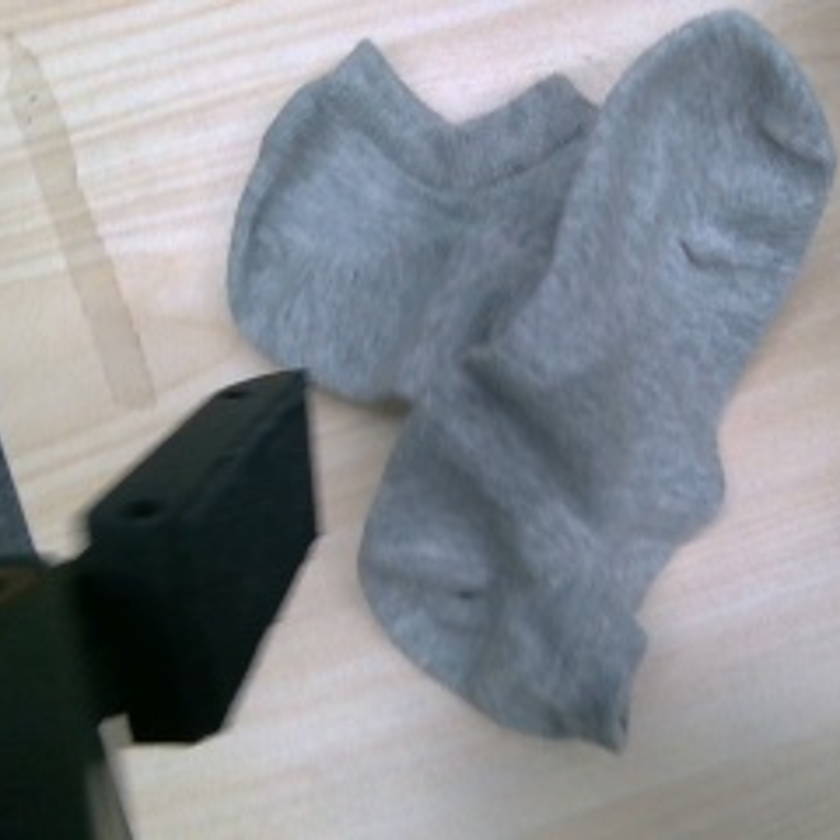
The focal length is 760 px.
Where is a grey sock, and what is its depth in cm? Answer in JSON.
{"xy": [397, 211], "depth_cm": 17.6}
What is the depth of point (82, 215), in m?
0.174
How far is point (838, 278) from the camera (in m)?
0.181
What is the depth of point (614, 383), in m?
0.173
